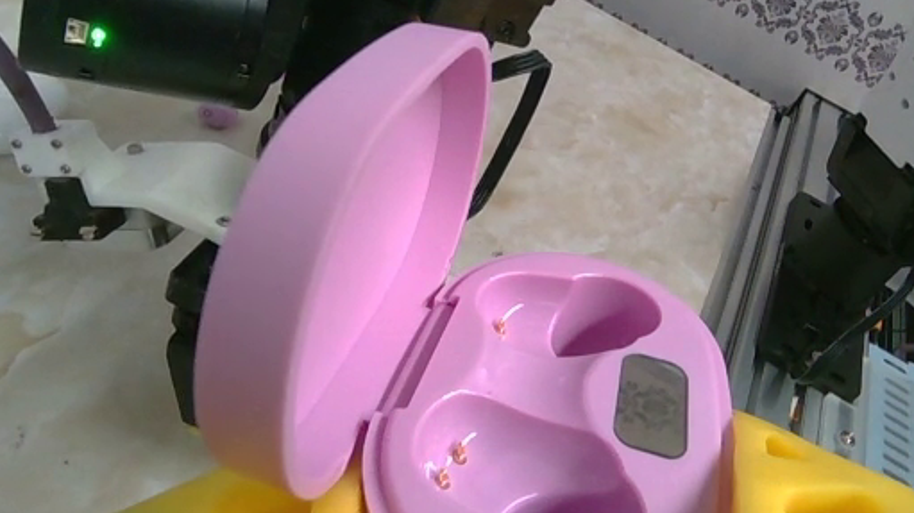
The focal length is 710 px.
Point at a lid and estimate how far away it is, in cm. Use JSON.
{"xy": [294, 256], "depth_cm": 5.2}
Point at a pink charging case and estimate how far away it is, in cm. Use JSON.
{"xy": [532, 410], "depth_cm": 8.0}
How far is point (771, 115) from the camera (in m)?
0.73
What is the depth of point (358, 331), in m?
0.08
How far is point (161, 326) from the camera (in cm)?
32.6
